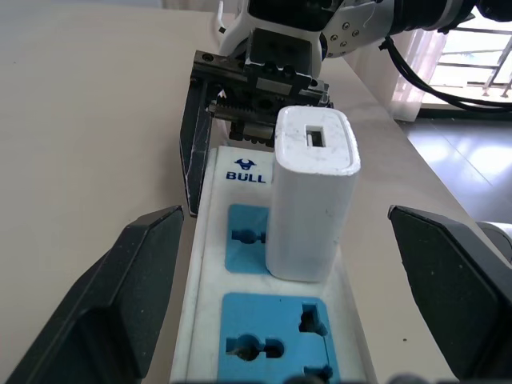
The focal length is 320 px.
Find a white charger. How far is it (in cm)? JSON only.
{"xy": [312, 204], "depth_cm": 8.8}
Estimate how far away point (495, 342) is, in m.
0.061
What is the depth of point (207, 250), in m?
0.112
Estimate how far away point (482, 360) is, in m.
0.063
